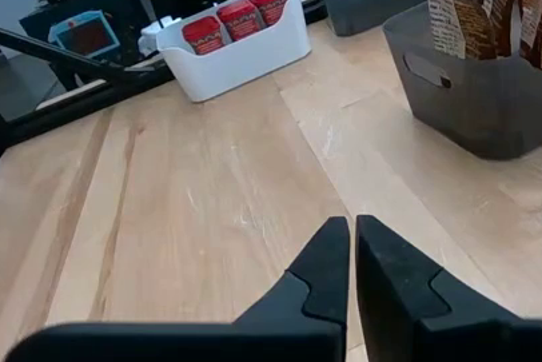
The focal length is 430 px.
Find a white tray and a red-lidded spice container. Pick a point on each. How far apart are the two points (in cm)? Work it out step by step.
White tray: at (208, 74), depth ≈ 54.5 cm
Red-lidded spice container: at (203, 31), depth ≈ 54.1 cm
Gap in the image plane ≈ 5.3 cm
Depth gap = 54.5 - 54.1 = 0.4 cm
Distance = √(gap in the image plane² + depth gap²) = √(5.3² + 0.4²) = 5.3 cm
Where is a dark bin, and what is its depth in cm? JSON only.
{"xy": [499, 104], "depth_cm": 27.0}
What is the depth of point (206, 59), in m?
0.531
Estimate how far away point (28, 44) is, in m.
0.615
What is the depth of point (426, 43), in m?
0.365
